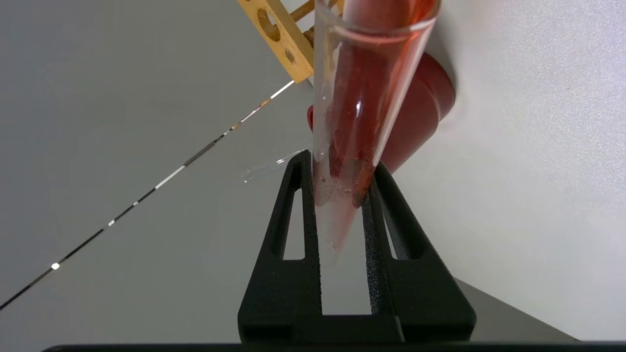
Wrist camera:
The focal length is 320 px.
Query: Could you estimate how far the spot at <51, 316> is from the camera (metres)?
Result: I'd estimate 0.361 m.
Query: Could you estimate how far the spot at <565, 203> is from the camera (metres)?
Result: I'd estimate 0.231 m.
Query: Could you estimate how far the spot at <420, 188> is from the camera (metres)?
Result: I'd estimate 0.401 m.
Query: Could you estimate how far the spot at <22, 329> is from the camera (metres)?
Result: I'd estimate 0.353 m.
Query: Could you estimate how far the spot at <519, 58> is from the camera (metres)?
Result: I'd estimate 0.185 m.
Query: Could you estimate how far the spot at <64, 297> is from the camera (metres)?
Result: I'd estimate 0.363 m.
